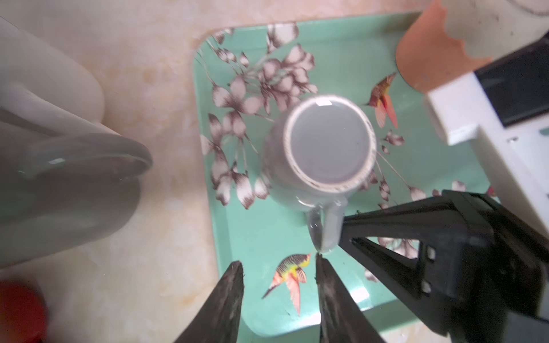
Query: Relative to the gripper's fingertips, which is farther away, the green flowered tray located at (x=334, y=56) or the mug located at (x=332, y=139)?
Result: the green flowered tray
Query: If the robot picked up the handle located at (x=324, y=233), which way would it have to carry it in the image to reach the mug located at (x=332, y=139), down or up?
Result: up
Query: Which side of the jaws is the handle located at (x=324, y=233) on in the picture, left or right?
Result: right
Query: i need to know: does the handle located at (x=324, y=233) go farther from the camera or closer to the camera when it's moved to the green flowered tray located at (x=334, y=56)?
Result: farther
